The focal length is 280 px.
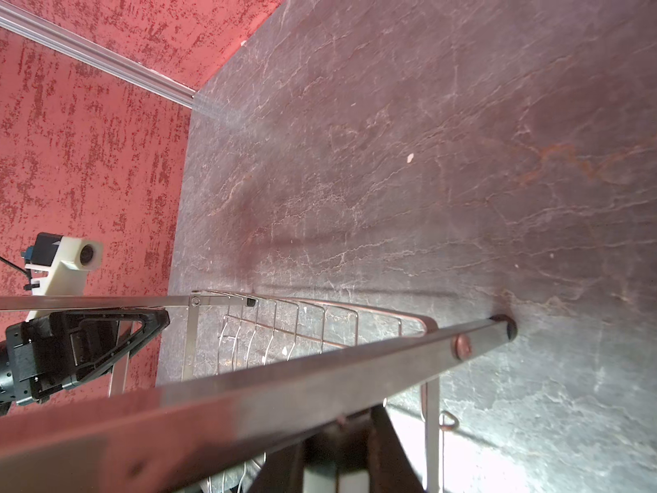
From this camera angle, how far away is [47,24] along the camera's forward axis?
0.561 metres

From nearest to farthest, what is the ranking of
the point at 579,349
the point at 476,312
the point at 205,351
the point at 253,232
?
1. the point at 579,349
2. the point at 476,312
3. the point at 253,232
4. the point at 205,351

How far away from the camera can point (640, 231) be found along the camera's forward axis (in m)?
0.134

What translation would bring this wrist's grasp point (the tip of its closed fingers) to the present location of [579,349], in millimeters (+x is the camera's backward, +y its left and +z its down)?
(-50, -132, 2)

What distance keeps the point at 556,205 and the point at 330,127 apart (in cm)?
22.4

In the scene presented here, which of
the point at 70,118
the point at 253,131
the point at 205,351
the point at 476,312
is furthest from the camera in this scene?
the point at 70,118

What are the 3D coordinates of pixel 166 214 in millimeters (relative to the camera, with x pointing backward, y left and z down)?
(-738, 428, -80)

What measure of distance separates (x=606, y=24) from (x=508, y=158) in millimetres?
77

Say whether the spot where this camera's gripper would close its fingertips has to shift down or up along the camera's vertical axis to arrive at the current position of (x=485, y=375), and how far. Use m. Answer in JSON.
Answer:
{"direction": "down", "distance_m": 0.027}

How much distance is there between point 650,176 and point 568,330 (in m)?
0.081

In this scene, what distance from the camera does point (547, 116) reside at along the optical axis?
0.166m

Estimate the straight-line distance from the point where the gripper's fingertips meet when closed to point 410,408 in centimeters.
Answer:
14.5

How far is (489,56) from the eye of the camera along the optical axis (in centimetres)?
19.3

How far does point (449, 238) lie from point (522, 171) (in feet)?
0.193

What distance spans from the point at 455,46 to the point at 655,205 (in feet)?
0.529

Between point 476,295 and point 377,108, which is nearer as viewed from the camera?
point 476,295

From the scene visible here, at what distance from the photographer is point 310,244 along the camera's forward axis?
314 mm

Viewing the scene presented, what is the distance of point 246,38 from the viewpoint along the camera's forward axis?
0.548 metres

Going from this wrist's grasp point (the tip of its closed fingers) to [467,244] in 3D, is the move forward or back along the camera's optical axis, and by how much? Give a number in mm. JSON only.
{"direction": "forward", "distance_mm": 96}

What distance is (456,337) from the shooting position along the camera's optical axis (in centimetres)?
11.3

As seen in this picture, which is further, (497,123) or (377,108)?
(377,108)

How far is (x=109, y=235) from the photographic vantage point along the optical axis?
2.149ft

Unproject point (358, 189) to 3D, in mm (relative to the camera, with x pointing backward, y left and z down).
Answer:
(-271, -30, -52)

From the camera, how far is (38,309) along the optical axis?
0.254 meters

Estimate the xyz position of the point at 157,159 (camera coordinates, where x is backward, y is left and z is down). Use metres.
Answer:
(-0.721, 0.445, -0.212)

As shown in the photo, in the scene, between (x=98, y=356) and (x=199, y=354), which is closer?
(x=98, y=356)

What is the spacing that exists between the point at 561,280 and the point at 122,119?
871 mm
